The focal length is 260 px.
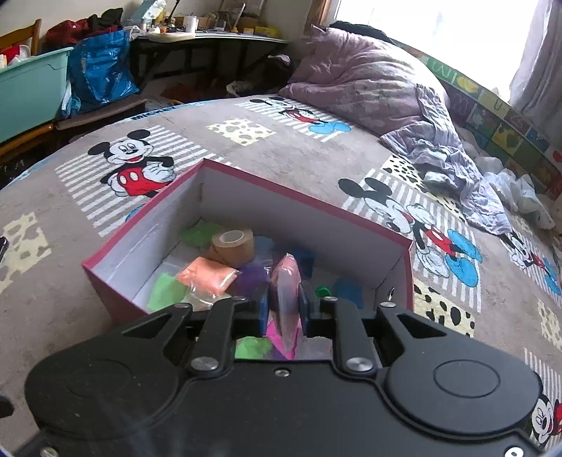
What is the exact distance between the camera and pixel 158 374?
0.161 ft

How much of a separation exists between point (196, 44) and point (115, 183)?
1678 mm

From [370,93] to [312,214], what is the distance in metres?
0.79

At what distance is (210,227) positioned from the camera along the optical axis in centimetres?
35.9

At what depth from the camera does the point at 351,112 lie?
2.887ft

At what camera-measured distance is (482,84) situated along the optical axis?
92.7cm

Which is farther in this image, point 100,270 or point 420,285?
point 420,285

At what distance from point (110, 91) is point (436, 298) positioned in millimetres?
1296

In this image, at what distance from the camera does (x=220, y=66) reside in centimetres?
168.7

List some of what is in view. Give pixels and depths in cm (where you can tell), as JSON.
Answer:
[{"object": "purple duvet", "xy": [369, 85], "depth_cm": 85.1}, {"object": "teal tub", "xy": [31, 91]}, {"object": "pink cardboard box", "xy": [116, 253], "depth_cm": 20.5}, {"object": "blue bag", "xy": [102, 73], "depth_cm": 73.4}, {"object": "pink plastic packet", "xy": [286, 295], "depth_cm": 11.7}, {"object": "orange packet", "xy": [205, 275], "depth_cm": 25.5}]

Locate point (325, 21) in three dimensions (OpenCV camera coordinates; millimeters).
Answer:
(267, -1281, 1249)

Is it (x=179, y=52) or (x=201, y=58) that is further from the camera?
(x=201, y=58)

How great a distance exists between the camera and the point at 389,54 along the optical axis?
0.87 meters

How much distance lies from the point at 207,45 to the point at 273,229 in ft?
6.23

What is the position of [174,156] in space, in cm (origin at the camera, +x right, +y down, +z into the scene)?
(-21.6, -14.1, 48.1)

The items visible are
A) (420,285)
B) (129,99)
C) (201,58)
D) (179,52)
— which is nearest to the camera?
(420,285)

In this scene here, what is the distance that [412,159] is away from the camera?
30.24 inches

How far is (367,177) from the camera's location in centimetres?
60.3
